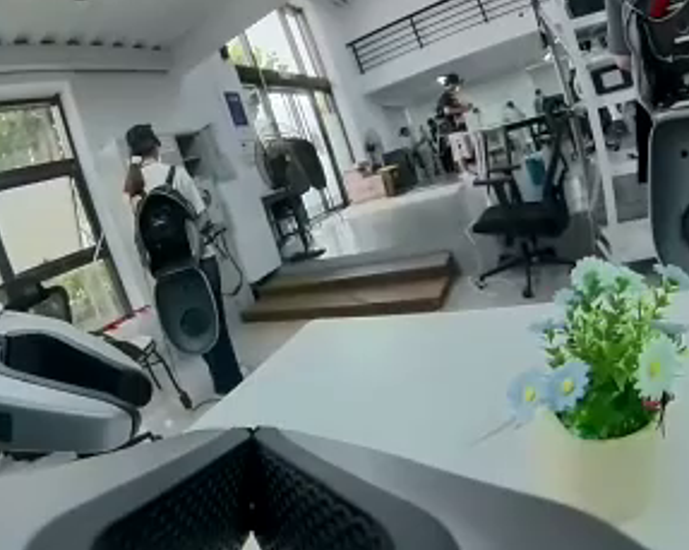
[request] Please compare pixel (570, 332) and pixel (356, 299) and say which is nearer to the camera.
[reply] pixel (570, 332)
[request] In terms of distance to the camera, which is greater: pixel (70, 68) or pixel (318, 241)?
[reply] pixel (318, 241)
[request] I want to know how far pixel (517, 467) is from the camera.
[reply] 0.32m
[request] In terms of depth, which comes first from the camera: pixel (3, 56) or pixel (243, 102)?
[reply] pixel (3, 56)
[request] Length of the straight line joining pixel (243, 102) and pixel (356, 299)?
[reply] 3.01m
